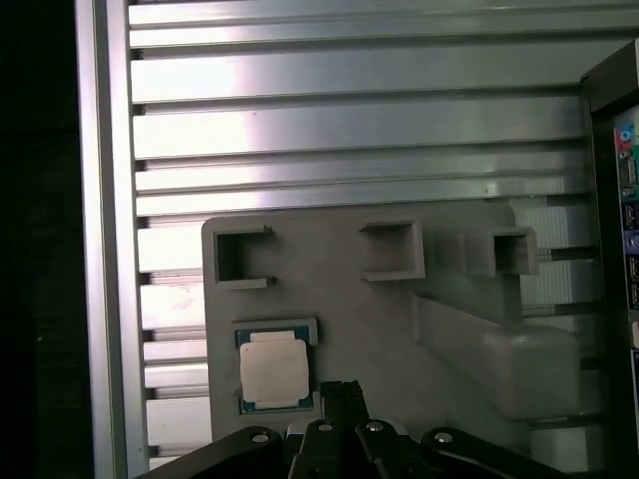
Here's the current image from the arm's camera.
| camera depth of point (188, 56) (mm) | 281 |
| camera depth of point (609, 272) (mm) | 265 |
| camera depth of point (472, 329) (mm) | 166 |
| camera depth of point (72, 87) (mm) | 1100 |
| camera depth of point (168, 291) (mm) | 276 |
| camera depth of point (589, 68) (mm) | 285 |
